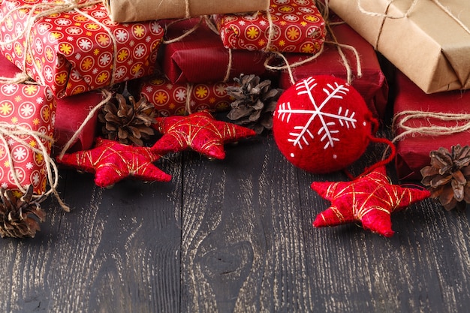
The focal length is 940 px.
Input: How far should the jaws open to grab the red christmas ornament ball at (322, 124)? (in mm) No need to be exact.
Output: 80 mm
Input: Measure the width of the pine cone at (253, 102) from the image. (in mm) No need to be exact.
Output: 52 mm
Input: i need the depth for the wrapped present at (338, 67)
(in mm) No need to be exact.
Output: 830 mm
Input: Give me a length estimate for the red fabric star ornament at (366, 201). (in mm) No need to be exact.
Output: 89 mm
